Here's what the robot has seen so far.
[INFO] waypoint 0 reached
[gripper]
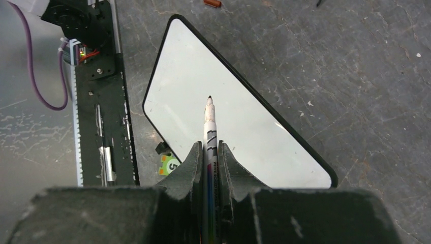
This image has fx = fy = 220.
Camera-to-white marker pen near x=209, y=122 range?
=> 159 mm
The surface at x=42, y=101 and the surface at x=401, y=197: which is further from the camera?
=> the surface at x=42, y=101
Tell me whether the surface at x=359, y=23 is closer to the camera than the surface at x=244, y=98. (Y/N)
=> N
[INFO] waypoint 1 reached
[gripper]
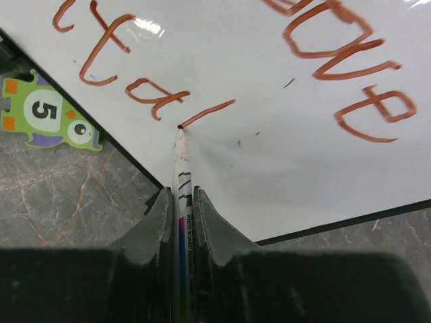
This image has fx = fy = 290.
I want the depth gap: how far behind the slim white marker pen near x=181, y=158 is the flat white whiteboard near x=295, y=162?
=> 26 mm
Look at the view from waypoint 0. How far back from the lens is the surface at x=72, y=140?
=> 470 mm
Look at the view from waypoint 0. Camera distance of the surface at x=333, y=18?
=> 423 mm
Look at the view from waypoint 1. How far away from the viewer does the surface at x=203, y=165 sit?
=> 198 mm
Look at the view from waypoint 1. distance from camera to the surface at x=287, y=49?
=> 139 mm
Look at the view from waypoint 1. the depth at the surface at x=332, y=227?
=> 205 mm
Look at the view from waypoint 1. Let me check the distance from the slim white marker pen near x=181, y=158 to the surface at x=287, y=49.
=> 74 mm
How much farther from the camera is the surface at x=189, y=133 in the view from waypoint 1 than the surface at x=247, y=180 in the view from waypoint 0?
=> 101 mm
